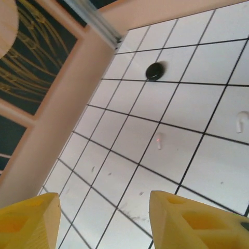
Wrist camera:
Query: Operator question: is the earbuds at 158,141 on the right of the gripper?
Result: Yes
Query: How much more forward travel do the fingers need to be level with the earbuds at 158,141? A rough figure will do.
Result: 29 centimeters
